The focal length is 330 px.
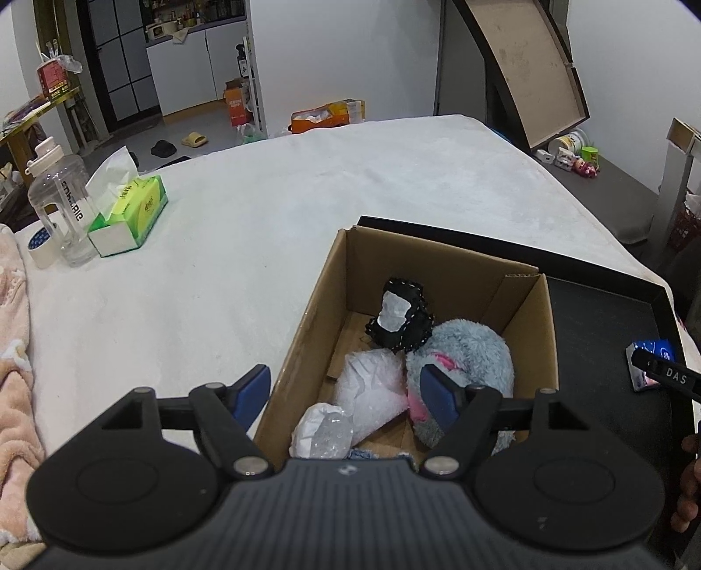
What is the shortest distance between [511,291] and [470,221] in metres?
0.211

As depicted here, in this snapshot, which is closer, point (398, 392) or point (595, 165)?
point (398, 392)

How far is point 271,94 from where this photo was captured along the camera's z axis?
49.88 inches

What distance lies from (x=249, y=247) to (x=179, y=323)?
0.129 m

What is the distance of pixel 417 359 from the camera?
207 millimetres

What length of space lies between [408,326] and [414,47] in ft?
5.335

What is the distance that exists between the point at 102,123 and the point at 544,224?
11.367 ft

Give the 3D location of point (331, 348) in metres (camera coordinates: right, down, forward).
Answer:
(-0.011, 0.045, 0.254)

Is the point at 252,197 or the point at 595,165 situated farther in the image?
the point at 595,165

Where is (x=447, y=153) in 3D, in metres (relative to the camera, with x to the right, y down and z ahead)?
(0.185, -0.250, 0.532)

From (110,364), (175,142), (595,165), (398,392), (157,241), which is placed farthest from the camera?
(175,142)

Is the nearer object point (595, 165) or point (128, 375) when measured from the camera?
point (128, 375)

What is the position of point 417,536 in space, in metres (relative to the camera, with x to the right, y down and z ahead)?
(0.011, 0.039, 0.040)

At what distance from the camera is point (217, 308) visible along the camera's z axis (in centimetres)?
32.5

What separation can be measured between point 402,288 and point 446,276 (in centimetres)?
3.4

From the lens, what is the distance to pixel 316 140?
0.582 m

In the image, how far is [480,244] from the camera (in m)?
0.325

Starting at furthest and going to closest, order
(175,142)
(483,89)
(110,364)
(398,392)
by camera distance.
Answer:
(175,142) → (483,89) → (110,364) → (398,392)

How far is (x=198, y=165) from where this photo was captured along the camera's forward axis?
563mm

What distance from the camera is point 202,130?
6.077 ft

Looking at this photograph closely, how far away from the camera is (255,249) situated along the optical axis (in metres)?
0.385

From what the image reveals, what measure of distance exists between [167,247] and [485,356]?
415 mm

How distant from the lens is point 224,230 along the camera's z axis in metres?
0.416
